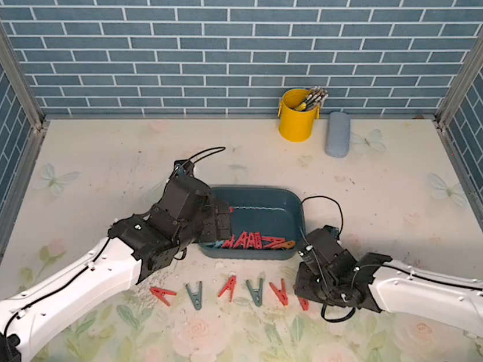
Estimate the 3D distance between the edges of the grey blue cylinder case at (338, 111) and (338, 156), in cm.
15.0
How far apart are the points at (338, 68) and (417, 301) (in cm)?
70.9
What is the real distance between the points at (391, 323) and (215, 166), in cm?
53.6
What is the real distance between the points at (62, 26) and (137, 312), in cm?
69.3
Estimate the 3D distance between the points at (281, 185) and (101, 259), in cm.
63.2
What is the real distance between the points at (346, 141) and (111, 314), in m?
0.72
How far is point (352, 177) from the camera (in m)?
1.11
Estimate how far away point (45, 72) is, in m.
1.15
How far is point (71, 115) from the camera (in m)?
1.27
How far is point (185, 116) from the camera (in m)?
1.28
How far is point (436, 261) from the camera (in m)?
0.96
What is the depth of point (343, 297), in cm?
64.9
